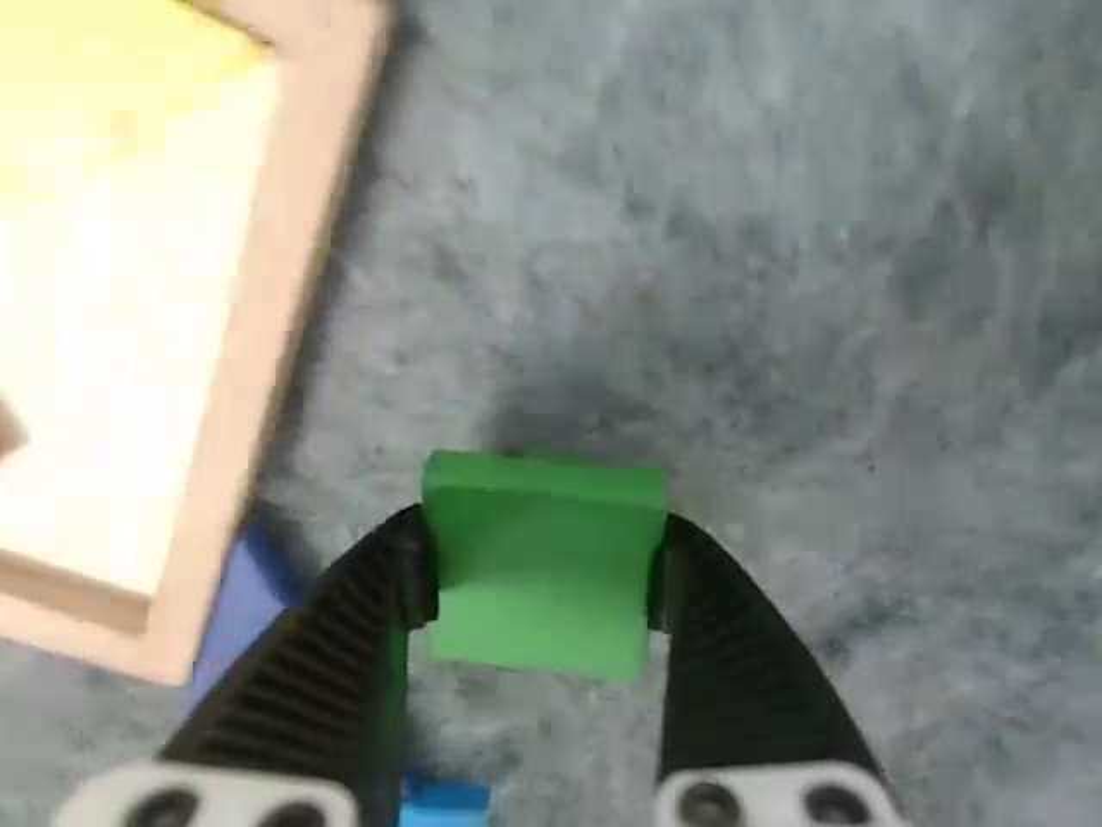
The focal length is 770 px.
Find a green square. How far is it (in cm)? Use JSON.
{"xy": [543, 560], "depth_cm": 12.1}
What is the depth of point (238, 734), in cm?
7.9
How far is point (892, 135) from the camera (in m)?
0.109
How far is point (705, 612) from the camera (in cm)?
10.4
